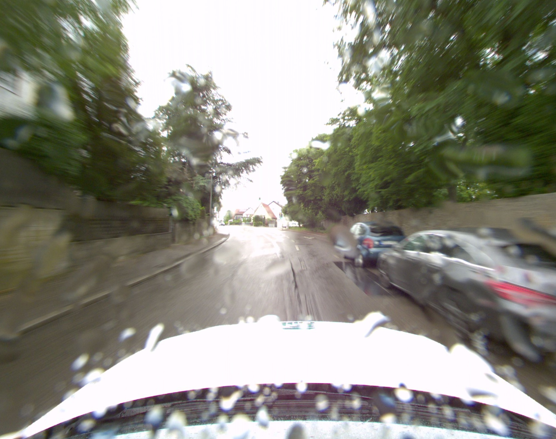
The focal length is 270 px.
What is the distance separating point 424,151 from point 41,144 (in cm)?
1337

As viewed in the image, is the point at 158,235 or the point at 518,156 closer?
the point at 518,156

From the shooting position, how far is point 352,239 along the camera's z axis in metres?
8.81

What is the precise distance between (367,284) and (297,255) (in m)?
3.98

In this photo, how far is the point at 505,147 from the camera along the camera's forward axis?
6.99 meters

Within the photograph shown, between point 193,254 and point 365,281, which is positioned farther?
point 193,254

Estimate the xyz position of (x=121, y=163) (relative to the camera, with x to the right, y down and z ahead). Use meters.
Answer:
(-5.19, -1.83, 9.17)

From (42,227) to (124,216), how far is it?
3.87 meters

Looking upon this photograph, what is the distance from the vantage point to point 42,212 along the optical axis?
682cm

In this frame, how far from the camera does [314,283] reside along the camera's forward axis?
658 centimetres

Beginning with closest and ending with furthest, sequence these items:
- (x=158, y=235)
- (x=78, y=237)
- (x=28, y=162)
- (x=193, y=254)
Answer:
(x=28, y=162), (x=78, y=237), (x=193, y=254), (x=158, y=235)

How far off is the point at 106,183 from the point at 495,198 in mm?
12735

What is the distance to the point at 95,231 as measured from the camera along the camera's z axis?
29.0 feet

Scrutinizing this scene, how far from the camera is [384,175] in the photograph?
1264 centimetres

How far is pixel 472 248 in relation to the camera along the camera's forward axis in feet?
11.1

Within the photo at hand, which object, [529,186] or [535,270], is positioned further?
[529,186]

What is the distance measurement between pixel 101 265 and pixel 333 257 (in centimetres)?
844

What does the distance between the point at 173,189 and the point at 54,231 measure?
9.99 meters

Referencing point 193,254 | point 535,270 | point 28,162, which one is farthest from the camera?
point 193,254

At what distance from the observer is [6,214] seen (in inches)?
235

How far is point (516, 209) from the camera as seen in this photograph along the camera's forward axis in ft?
23.8

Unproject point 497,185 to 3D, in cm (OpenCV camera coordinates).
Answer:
(645, -98, 761)

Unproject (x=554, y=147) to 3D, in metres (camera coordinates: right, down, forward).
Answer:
(6.48, -1.65, 6.02)
